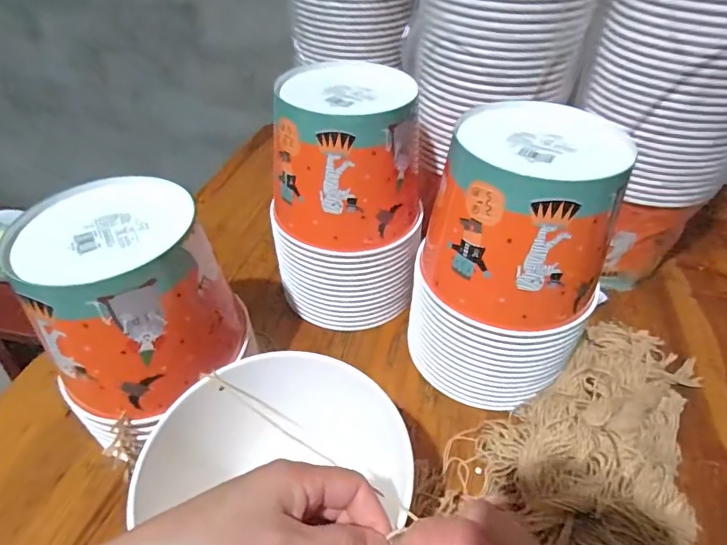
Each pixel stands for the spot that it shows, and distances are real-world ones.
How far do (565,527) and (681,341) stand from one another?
0.995ft

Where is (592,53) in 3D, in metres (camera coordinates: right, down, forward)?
(0.227, -0.217, 0.455)

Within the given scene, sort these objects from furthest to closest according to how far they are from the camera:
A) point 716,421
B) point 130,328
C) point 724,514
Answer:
point 716,421
point 724,514
point 130,328

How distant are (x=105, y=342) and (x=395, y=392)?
0.27 m

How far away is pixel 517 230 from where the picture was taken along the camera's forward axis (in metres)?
0.33

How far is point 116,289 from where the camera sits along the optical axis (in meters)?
0.30

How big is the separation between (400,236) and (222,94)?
0.68 m

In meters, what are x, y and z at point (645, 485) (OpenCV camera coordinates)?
(0.208, 0.157, 0.339)

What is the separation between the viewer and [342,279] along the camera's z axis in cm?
49.5

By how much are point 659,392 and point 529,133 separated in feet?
0.91

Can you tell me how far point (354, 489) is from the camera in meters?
0.24

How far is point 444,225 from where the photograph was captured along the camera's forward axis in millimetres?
376

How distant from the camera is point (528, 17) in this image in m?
0.41

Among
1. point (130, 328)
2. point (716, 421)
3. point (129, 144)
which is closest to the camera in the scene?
point (130, 328)

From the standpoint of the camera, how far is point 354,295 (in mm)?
508

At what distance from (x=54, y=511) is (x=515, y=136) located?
1.610ft

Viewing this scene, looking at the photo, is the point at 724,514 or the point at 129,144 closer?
the point at 724,514

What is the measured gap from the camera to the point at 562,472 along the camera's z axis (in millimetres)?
344

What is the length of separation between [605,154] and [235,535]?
1.102 ft

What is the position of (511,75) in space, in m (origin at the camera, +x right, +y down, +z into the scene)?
(0.140, -0.188, 0.437)

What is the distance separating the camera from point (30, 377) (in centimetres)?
46.4

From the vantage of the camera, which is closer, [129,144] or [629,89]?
[629,89]
